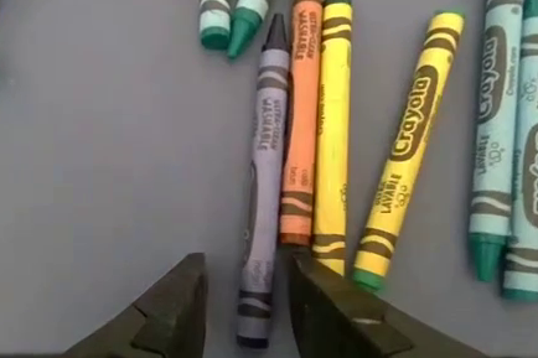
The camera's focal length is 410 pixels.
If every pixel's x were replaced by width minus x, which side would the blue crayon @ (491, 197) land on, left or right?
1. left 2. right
1
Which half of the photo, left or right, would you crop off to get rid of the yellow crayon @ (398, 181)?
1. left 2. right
2
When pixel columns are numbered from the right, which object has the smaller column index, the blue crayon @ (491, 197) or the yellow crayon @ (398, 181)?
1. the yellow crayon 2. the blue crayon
2
